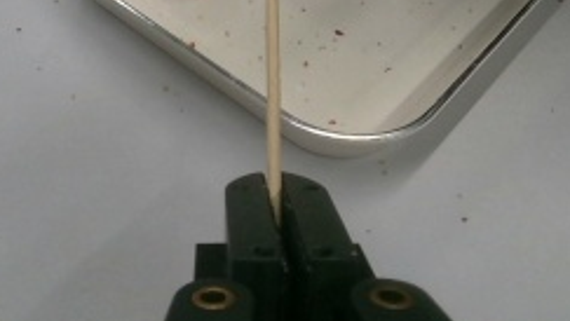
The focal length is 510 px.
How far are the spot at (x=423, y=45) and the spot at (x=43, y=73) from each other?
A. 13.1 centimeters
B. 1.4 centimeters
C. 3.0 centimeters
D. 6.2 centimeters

A

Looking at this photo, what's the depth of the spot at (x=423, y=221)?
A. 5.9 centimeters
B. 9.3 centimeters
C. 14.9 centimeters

C

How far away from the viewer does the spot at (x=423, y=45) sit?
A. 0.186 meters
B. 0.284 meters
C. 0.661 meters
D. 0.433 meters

A

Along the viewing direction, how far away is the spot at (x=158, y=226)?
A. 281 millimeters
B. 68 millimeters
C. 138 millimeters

C

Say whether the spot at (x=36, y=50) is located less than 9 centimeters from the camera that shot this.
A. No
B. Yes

A

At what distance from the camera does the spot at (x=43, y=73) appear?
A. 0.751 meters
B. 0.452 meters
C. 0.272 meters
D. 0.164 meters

D

